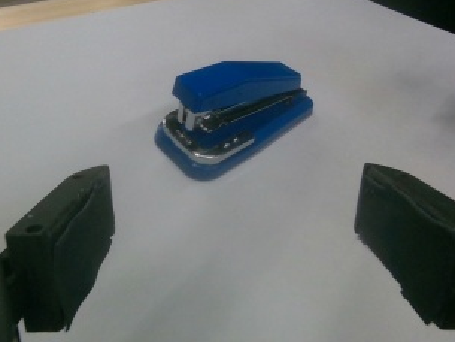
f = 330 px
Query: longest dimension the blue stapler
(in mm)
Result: Based on the photo, the length of the blue stapler is estimated at 113 mm.
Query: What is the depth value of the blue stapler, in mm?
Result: The depth at the blue stapler is 214 mm.
